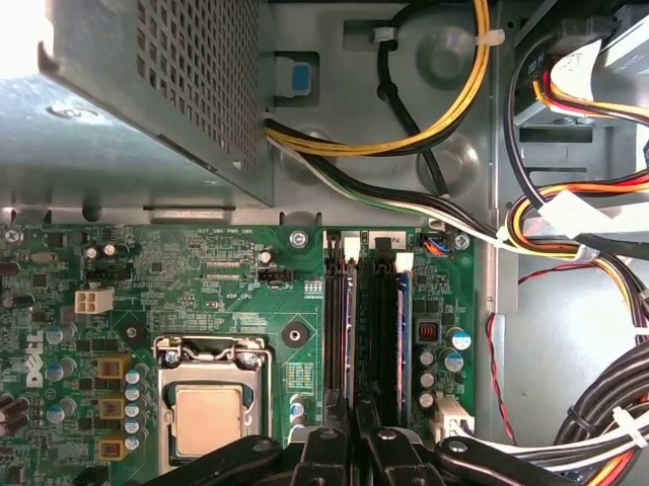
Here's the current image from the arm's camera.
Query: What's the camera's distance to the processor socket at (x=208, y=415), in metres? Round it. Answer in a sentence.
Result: In this image, the depth of the processor socket at (x=208, y=415) is roughly 0.18m.
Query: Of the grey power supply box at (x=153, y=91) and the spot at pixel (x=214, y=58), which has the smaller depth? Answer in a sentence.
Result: Of the grey power supply box at (x=153, y=91) and the spot at pixel (x=214, y=58), the lower depth value goes to the grey power supply box at (x=153, y=91).
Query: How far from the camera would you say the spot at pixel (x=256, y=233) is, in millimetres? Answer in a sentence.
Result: In camera coordinates, the spot at pixel (x=256, y=233) has a depth of 183mm.
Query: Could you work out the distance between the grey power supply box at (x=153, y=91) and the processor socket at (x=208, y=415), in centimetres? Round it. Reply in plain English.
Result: Straight-line distance, the grey power supply box at (x=153, y=91) to the processor socket at (x=208, y=415): 15cm.
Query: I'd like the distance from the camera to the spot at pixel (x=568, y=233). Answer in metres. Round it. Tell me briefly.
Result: The depth of the spot at pixel (x=568, y=233) is 0.12m.
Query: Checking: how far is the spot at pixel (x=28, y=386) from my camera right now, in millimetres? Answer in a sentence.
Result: Seen from the camera, the spot at pixel (x=28, y=386) lies at a depth of 185mm.
